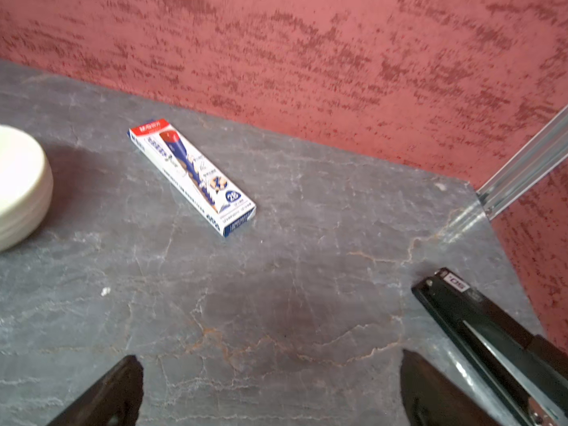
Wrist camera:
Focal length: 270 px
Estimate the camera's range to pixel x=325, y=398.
21.4 centimeters
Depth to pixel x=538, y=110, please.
39.2 centimeters
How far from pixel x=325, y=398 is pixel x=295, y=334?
5.0 centimeters
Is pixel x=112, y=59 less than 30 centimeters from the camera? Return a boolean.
false
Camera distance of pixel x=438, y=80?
37.6 centimeters
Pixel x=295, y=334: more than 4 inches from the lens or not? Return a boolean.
true
